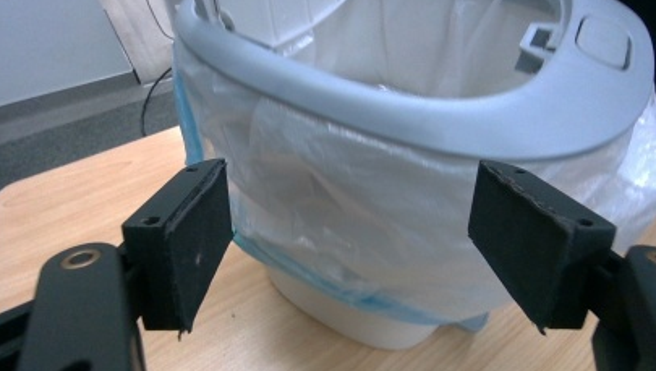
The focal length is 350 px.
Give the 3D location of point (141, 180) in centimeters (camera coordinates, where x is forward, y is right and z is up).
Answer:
(42.5, -22.5, 0.6)

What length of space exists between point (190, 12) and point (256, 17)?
0.111 feet

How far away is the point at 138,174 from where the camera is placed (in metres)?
0.432

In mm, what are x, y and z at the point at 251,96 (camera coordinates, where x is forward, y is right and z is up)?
(130, -28, 33)

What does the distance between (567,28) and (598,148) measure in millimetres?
65

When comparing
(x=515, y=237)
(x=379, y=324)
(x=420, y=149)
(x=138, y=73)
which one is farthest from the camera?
(x=138, y=73)

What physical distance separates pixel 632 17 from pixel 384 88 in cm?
16.8

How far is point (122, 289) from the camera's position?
6.1 centimetres

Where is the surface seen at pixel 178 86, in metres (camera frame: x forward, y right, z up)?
(0.168, -0.071, 0.047)

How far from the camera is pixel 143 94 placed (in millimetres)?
1565

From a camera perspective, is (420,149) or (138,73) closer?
(420,149)

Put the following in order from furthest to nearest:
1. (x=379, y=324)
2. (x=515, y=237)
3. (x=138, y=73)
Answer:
(x=138, y=73) → (x=379, y=324) → (x=515, y=237)

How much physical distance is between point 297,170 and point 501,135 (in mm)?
71

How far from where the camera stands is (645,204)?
13.5 centimetres

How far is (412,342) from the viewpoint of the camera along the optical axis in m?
0.289

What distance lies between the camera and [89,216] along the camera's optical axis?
0.388 m

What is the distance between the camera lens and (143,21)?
2.021 meters

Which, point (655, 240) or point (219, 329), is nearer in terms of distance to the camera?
point (219, 329)

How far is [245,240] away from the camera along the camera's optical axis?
0.619 feet

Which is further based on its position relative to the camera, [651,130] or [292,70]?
[651,130]

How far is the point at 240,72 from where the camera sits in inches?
5.16

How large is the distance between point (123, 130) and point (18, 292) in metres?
1.240
